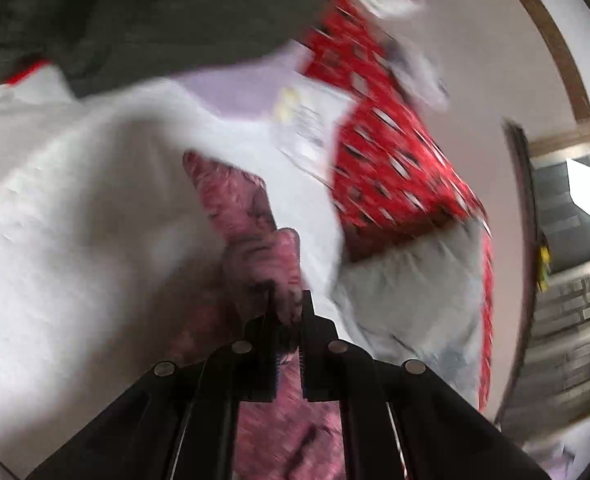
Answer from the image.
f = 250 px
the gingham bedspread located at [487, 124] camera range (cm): No gingham bedspread in this image.
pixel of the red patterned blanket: [391, 158]
